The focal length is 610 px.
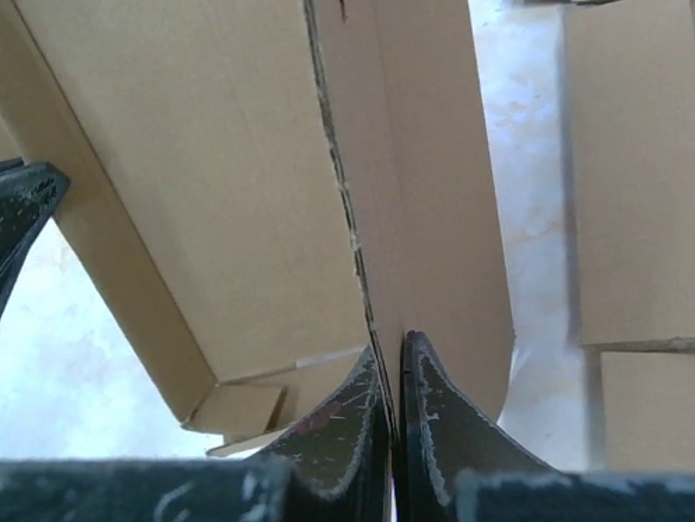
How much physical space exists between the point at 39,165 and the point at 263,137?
0.07m

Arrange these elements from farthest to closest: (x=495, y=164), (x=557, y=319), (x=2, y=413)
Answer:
1. (x=2, y=413)
2. (x=495, y=164)
3. (x=557, y=319)

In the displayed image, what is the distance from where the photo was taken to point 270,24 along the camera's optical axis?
0.20 meters

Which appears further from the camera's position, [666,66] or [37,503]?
[666,66]

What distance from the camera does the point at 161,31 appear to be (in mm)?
204

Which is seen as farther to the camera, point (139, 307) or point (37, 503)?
point (139, 307)

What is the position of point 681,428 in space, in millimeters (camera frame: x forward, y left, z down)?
(210, -123, 62)

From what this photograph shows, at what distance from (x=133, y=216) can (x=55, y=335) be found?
0.20 metres

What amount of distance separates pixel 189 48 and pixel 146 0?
18 mm

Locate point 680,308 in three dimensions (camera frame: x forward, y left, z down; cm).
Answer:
(22.4, -13.1, 1.9)

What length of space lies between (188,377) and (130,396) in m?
0.12

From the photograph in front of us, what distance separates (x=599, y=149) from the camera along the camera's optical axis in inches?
10.46

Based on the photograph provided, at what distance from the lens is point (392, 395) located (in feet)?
0.33

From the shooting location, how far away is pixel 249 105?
21.6 centimetres

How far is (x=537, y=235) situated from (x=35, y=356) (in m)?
0.32

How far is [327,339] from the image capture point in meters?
0.26

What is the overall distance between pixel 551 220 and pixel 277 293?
14.3 cm

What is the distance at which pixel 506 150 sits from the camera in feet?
1.06

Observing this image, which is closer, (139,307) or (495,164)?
(139,307)

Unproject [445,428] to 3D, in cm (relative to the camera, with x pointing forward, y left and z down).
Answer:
(8.6, -1.4, 2.4)

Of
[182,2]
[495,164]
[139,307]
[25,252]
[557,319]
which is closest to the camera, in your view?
[182,2]

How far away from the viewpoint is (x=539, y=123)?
12.61 inches

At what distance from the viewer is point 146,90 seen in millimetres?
215
